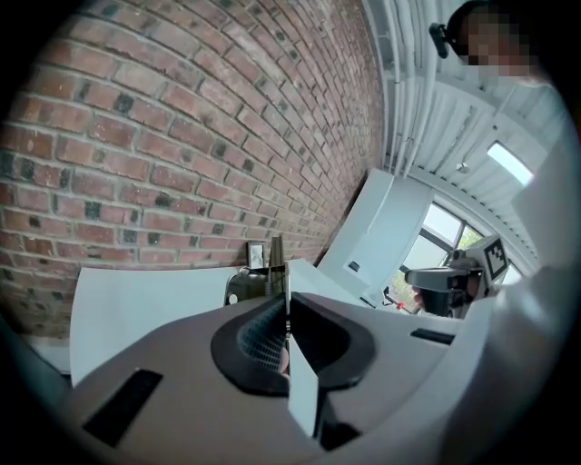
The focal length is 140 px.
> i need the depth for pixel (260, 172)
Approximately 17.7 inches
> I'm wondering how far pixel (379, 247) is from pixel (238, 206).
Approximately 99.4 inches
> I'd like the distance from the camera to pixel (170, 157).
Approximately 9.2 inches
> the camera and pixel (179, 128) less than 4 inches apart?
No
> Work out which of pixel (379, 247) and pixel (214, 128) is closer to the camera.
Pixel (214, 128)
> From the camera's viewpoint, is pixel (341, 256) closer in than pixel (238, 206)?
No
